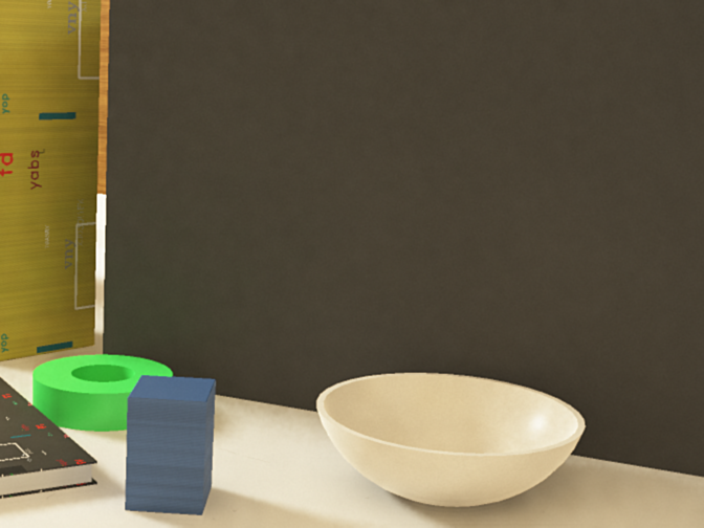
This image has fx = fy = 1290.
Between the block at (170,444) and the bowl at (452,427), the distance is 15.5 cm.
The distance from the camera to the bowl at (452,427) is 61.3 cm.
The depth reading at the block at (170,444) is 51.6 cm.
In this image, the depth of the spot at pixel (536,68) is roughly 60.0 cm.
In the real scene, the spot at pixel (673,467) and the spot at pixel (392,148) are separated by 20.2 cm, point to point.
